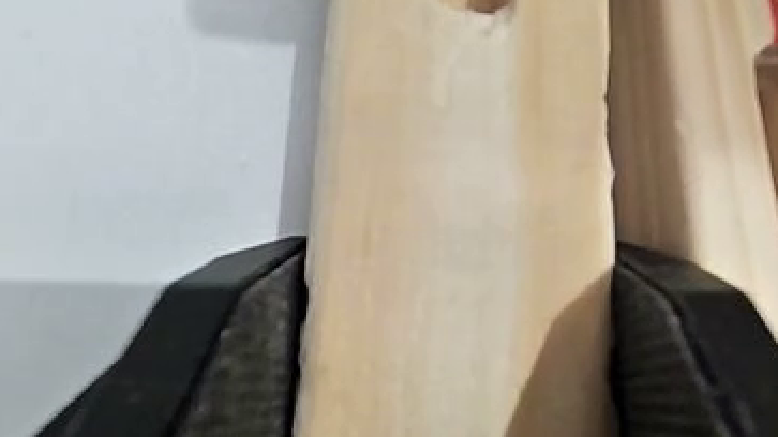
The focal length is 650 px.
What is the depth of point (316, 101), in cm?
11.0
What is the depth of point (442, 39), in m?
0.094
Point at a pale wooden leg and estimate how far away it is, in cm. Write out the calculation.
Pixel: (461, 73)
Endpoints: (309, 222), (611, 222)
Apparent span = 611 - 309 = 302 px
Actual span ≈ 4.1 cm
Distance from the camera = focal length × actual span / apparent span = 650 × 4.1 / 302 = 8.8 cm
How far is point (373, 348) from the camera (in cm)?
8.0
